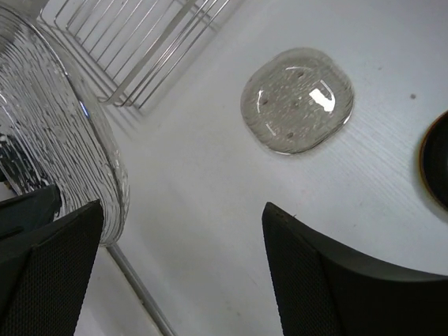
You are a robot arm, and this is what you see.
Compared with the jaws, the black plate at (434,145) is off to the right.
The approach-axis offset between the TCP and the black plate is 16.9 cm.
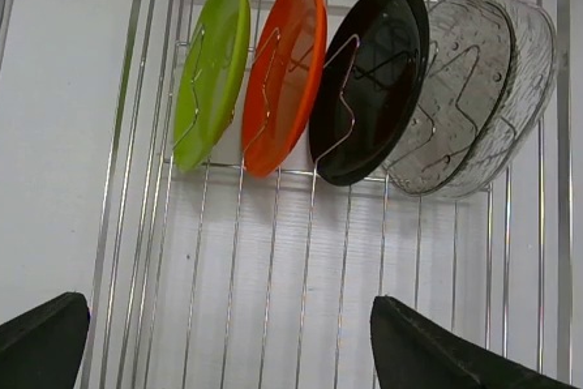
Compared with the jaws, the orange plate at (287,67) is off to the right.
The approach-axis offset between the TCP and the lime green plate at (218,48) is 24.8 cm.
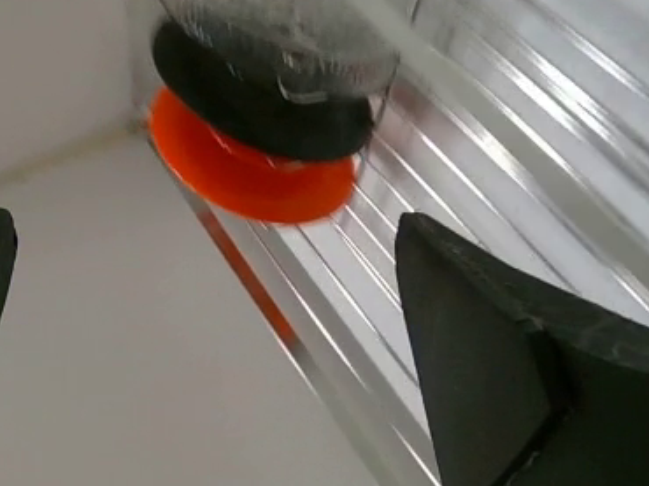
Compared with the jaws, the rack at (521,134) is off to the right.
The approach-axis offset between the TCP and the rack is 14.8 cm.
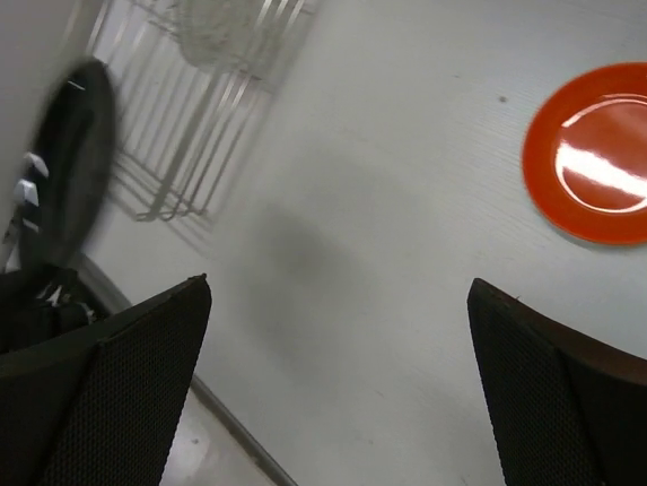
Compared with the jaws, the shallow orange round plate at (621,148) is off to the right.
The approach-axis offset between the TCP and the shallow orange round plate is 21.4 cm.
